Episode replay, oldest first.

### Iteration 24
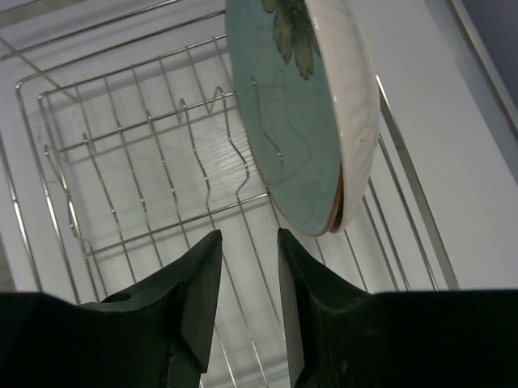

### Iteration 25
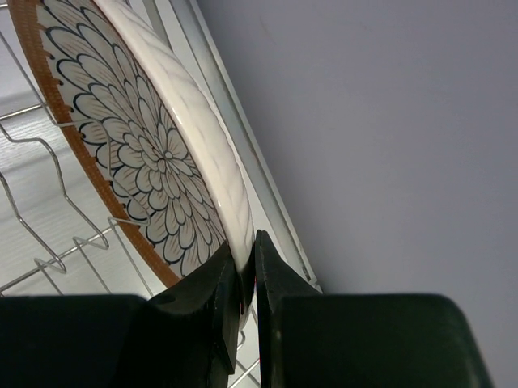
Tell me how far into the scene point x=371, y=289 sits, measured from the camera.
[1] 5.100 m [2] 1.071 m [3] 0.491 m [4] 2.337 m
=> [3]
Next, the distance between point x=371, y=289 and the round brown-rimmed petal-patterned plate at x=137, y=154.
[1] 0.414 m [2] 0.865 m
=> [1]
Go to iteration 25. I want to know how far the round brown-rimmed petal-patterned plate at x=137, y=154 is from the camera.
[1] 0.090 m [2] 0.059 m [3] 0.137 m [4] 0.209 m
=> [4]
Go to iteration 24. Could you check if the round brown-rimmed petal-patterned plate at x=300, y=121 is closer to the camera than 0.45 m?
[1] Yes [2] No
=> [1]
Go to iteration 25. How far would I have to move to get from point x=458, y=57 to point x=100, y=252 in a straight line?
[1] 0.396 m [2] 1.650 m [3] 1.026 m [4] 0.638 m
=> [1]
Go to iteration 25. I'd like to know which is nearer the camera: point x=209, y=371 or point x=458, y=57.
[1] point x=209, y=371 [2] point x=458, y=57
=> [1]
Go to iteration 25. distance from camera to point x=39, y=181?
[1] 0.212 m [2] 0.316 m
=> [2]
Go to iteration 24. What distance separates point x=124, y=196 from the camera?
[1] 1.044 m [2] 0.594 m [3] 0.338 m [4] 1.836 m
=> [3]
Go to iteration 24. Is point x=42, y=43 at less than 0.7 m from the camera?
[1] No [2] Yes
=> [2]
